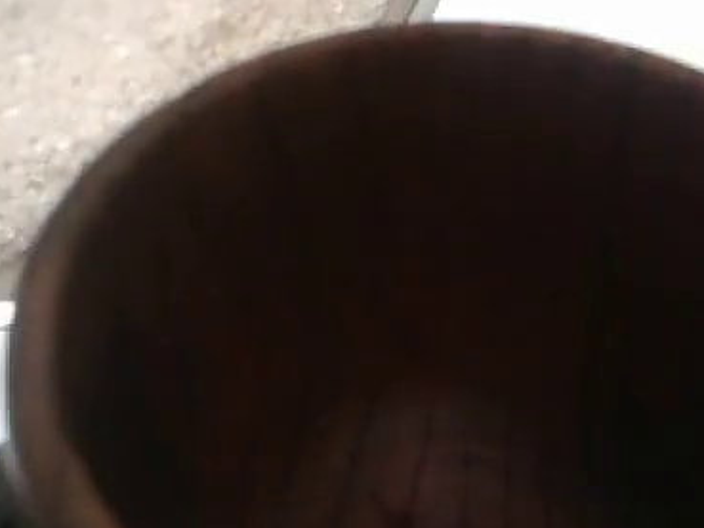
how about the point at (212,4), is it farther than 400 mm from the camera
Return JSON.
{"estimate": false}
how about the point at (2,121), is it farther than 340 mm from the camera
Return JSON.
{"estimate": false}
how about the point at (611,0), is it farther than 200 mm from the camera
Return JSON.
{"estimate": true}
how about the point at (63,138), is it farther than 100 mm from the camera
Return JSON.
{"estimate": true}
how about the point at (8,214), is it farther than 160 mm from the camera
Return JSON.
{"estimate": true}
